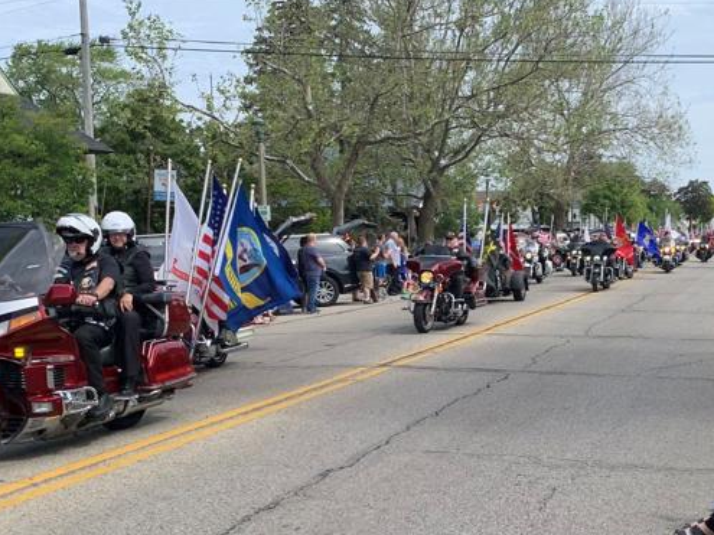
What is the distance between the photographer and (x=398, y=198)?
4777cm

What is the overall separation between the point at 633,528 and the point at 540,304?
16.4m

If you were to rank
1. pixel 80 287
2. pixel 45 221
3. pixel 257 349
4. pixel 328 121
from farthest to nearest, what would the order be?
pixel 328 121
pixel 45 221
pixel 257 349
pixel 80 287

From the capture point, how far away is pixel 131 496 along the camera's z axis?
5.96 meters

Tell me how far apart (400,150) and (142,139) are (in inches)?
524

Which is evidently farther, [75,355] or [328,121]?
[328,121]

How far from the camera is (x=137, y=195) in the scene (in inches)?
1778

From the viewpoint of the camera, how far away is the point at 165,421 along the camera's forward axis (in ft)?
27.7

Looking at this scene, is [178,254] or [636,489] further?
[178,254]

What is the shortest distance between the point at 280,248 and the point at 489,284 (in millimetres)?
11585

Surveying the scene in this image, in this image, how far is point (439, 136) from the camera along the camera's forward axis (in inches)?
1446

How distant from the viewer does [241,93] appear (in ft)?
113

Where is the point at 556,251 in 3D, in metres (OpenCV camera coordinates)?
(8.38, -0.68, 40.37)

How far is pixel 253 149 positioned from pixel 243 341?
74.5ft

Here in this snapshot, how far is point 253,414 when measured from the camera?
8.63 m

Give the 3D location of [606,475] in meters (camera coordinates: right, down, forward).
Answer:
(1.69, 1.41, 6.54)

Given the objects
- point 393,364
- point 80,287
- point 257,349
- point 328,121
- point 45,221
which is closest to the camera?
point 80,287

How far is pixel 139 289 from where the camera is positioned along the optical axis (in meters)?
8.01

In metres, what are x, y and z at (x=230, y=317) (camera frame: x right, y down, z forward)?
(-1.47, 0.58, 11.03)

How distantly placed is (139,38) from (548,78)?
15.1 meters

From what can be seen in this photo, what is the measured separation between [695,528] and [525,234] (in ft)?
120

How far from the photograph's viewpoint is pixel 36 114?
1999 centimetres

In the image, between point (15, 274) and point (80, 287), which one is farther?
point (15, 274)
